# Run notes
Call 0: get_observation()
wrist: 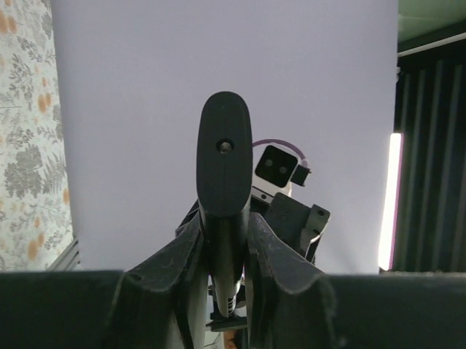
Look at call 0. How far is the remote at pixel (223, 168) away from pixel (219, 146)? 0.7 cm
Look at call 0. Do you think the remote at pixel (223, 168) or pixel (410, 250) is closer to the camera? the remote at pixel (223, 168)
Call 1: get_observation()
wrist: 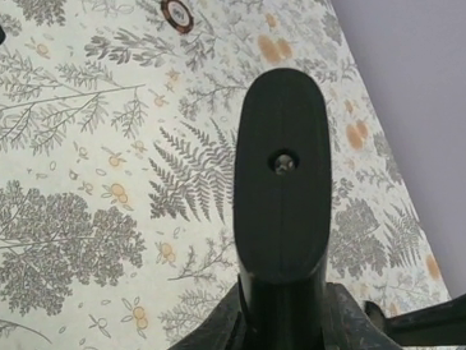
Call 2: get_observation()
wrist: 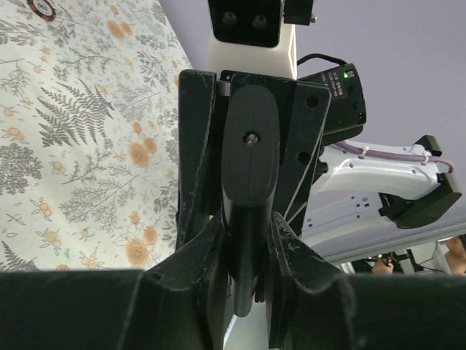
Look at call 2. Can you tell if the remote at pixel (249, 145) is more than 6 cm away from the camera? yes
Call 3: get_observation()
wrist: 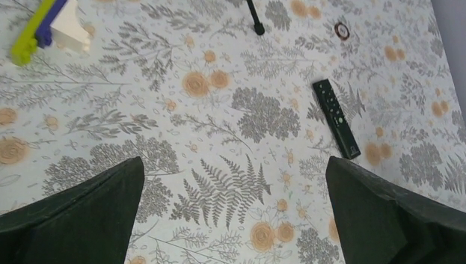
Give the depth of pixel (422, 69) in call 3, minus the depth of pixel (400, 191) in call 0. -195.8 cm
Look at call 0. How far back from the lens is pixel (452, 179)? 220.1 cm
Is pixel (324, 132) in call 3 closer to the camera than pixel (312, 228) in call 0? no
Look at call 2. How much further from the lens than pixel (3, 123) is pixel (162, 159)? 22.4 cm
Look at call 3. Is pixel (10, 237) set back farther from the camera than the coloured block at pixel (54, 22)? no
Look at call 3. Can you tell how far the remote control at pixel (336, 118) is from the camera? 56.7 cm
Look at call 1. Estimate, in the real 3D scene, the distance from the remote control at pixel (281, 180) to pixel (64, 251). 32.5 cm
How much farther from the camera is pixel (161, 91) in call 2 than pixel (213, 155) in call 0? 60.4 cm
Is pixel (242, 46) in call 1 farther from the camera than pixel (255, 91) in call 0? no
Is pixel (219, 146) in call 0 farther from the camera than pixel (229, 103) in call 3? no
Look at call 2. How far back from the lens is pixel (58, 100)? 45.5 cm
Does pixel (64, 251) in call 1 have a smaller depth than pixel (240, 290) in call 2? no
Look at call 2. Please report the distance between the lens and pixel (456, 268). 92.4 cm
